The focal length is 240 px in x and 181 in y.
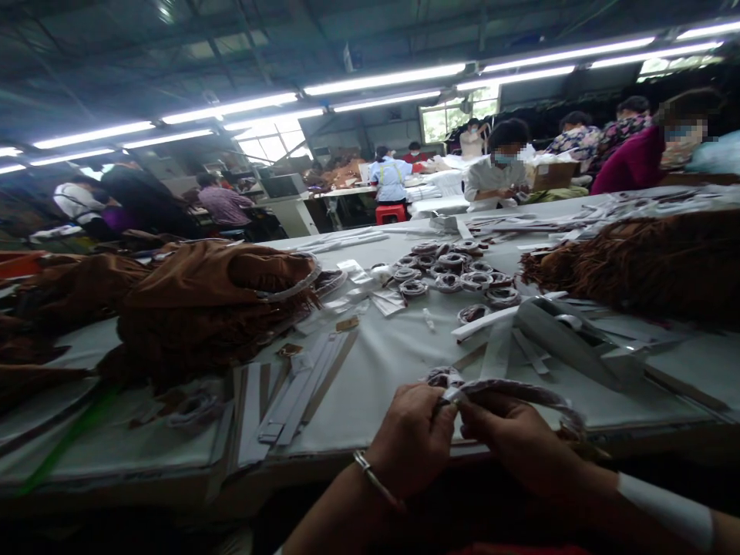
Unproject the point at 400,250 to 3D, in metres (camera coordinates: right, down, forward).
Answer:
(0.144, -0.165, 1.076)

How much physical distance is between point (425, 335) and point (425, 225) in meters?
0.913

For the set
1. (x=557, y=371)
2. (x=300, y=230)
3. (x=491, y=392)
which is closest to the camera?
(x=491, y=392)

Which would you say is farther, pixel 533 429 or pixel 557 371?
pixel 557 371

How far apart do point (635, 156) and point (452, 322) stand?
182.8cm

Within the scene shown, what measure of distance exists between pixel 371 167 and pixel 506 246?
2.623 meters

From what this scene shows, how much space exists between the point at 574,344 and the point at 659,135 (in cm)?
198.9

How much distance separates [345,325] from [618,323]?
25.31 inches

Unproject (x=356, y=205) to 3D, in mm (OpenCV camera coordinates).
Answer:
(-246, -1888, 4801)

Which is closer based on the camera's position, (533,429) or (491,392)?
(533,429)

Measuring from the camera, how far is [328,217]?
3413 millimetres

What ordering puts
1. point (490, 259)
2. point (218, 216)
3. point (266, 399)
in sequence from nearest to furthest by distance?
1. point (266, 399)
2. point (490, 259)
3. point (218, 216)

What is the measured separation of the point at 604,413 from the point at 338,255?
42.18 inches

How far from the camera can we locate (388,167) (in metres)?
2.748

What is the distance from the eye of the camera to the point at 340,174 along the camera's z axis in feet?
11.499

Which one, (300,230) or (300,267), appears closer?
(300,267)

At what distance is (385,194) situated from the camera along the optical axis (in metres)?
2.868

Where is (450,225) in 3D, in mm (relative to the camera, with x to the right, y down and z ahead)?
(400, -345, 1142)

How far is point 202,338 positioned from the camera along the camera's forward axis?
0.600 m

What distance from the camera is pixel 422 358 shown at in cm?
49.9

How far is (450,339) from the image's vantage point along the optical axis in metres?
0.526

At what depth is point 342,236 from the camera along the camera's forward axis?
1366mm

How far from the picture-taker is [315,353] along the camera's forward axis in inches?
22.92
